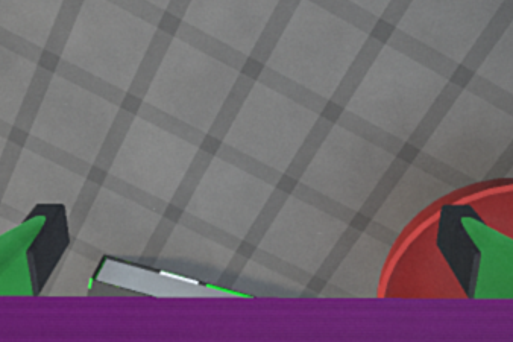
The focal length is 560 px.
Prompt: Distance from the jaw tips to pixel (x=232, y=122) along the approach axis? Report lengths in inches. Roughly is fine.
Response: 6 in

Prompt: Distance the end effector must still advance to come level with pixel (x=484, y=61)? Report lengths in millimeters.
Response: 138 mm

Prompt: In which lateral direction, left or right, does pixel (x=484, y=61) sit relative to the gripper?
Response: right

